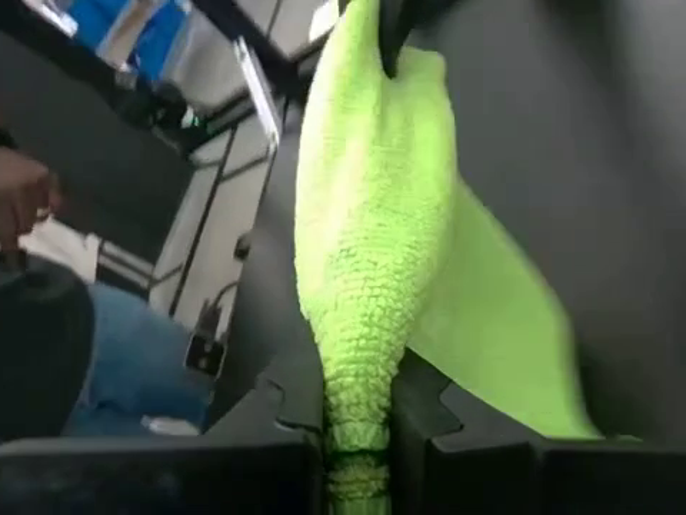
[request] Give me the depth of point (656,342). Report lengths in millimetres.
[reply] Around 265 millimetres.
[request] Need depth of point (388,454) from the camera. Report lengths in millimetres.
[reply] Somewhere near 77 millimetres.
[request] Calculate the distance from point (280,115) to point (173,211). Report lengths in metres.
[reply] My estimate is 2.396 metres.
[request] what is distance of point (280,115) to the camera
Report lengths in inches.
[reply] I'd say 26.8 inches.
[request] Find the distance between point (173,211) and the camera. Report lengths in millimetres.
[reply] Its depth is about 2862 millimetres.
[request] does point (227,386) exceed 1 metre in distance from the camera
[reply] No
